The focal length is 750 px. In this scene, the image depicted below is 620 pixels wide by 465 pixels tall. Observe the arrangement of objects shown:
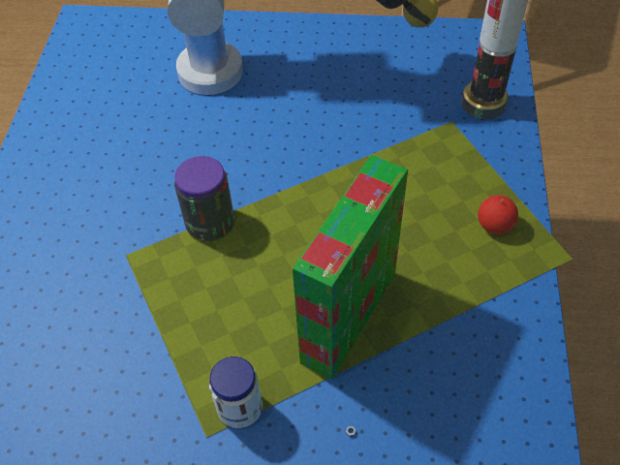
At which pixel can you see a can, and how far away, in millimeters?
(491, 75), 1366 millimeters

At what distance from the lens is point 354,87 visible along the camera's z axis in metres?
1.511

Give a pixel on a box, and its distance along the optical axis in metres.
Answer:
[349,265], 0.952 metres

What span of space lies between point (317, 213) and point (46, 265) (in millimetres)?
474

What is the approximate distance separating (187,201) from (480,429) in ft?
1.873

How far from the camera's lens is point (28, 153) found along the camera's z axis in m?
1.428

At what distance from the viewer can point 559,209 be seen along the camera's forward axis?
2.322 m

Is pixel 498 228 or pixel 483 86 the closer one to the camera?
pixel 498 228

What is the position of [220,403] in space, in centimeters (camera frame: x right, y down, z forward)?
(-12.3, 23.5, 102.9)

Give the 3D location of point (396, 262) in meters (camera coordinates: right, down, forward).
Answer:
(0.141, 0.048, 1.213)

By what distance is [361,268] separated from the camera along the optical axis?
101.9cm

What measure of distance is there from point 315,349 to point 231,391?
0.466 ft

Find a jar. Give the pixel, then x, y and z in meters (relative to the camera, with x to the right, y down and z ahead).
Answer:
[235,391], at (-0.100, 0.216, 1.014)

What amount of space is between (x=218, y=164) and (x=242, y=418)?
412 mm

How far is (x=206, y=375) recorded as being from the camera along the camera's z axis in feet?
3.762

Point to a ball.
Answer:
(424, 9)

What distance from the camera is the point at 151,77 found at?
154.4 cm

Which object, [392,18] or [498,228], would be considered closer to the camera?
[498,228]

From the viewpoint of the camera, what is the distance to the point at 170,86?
5.006ft

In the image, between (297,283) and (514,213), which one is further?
(514,213)

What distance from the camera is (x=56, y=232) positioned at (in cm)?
131.5
